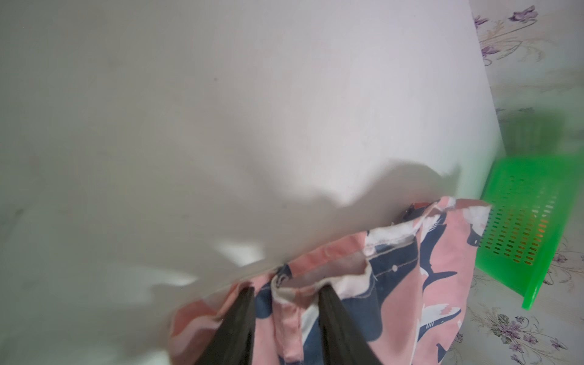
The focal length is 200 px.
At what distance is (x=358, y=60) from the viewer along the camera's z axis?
0.106m

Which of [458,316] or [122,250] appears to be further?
[458,316]

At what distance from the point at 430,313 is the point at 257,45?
0.224 meters

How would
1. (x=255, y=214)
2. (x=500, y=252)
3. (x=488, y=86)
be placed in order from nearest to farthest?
(x=255, y=214) → (x=488, y=86) → (x=500, y=252)

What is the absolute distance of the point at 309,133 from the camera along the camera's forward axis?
96 millimetres

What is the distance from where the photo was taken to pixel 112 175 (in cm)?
5.7

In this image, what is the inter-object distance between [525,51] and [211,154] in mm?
327

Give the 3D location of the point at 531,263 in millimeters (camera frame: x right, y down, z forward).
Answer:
(384, 124, 323)

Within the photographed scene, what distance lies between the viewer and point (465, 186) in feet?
0.963

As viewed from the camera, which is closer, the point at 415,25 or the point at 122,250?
the point at 122,250

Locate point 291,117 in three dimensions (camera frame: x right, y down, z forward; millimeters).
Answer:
(1, -26, 89)

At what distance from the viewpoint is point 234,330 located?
68mm

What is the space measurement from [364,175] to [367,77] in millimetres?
53

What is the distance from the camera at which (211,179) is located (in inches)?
2.91

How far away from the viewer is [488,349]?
0.590 metres

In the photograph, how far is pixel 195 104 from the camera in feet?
0.217

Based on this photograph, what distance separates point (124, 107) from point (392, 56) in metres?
0.136

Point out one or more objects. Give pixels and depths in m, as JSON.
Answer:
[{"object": "waistband", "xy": [284, 297], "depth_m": 0.087}]
